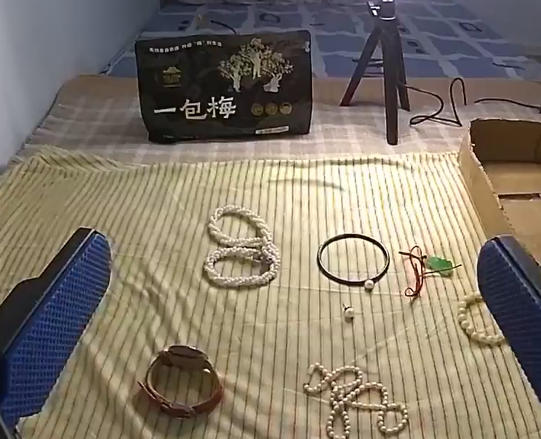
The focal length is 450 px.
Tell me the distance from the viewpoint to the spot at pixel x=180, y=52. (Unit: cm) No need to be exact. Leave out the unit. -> 55
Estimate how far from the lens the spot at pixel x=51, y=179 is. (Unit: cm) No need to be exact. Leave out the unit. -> 53
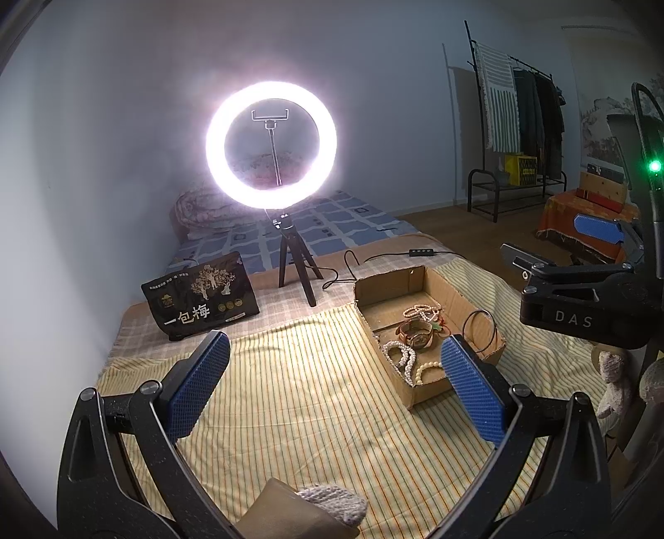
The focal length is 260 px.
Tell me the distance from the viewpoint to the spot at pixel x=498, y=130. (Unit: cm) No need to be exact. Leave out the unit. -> 153
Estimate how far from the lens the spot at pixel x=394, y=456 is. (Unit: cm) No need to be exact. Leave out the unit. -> 24
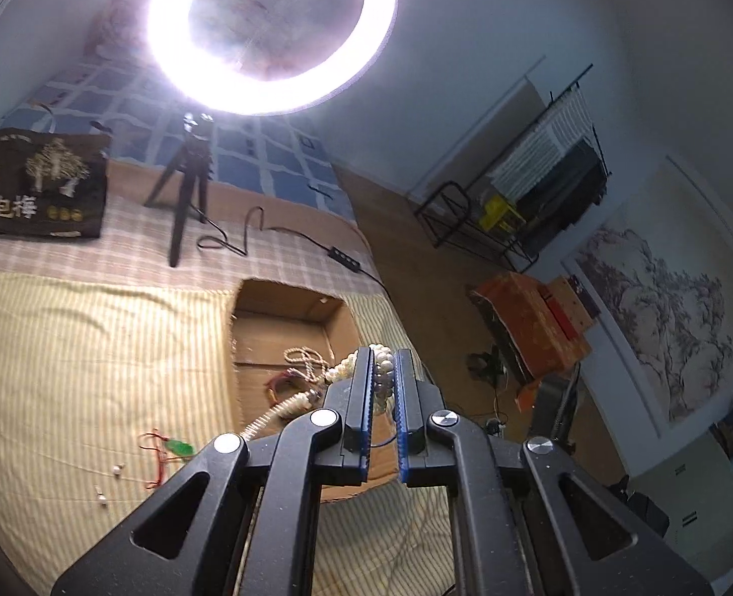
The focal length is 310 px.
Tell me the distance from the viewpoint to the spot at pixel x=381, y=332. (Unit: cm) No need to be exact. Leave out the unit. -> 55
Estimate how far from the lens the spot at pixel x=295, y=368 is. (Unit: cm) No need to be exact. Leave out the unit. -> 39
